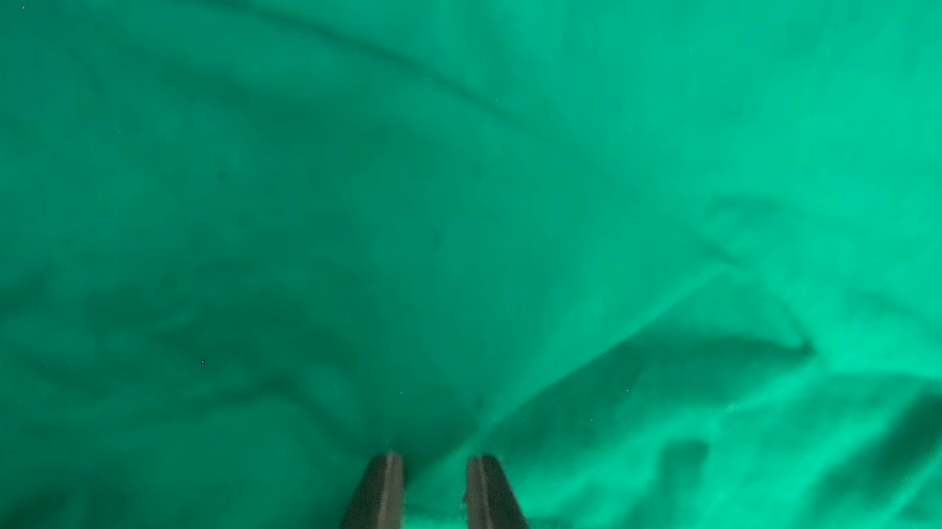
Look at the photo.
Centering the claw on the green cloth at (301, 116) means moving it 0.03 meters to the left and 0.06 meters up.
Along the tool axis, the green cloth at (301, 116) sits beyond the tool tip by 0.03 meters.
